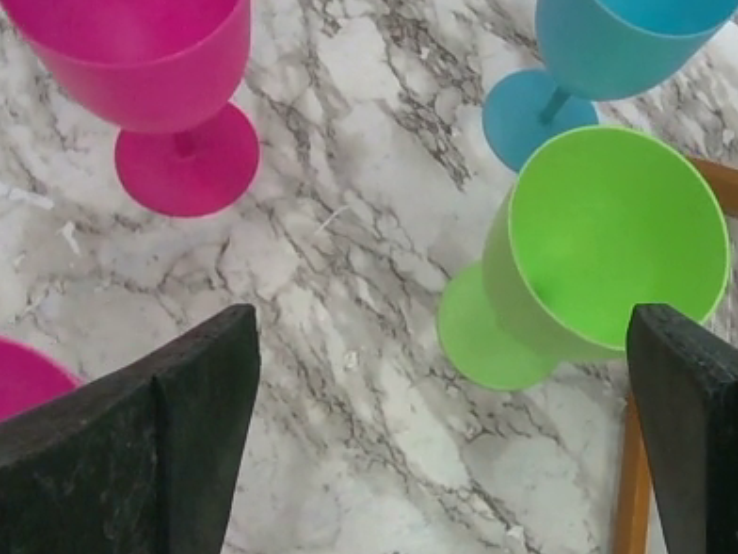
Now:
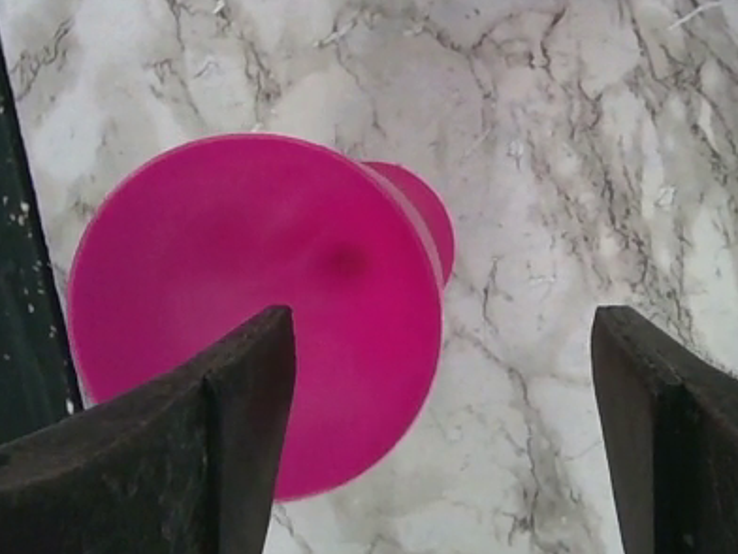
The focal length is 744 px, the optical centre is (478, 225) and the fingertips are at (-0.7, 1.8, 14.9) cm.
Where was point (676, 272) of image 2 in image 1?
[378, 419]
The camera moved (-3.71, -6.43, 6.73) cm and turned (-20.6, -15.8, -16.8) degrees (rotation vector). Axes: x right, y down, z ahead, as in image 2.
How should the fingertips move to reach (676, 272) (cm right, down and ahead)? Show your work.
Same point in image 1: (378, 419)
Lens distortion: small
Without the rotation = (378, 419) rotated by (20.6, 15.8, 16.8) degrees = (572, 143)
Shift in y = 143 − 272 = -129 px
Pixels from centre = 143 − 225 = -82 px
Depth = (focal length × move down − pixels from centre × move ahead) ÷ shift = (744 × (-6.43) − (-82) × 6.73) ÷ (-129) = (-4783.92 − (-551.86)) ÷ (-129) = -4232.06 ÷ (-129) = 32.8 cm
Right of the camera = (x − centre x) × depth ÷ focal length = (676 − 478) × 32.8 ÷ 744 = 8.7 cm
Down from the camera = (y − centre y) × depth ÷ focal length = (272 − 225) × 32.8 ÷ 744 = 2.1 cm
Offset = (right, down, depth) − fingertips = (8.7, 2.1, 32.8) − (-0.7, 1.8, 14.9) = (9.4, 0.3, 17.9) cm
If I closed now, would that point be between the fingertips? no
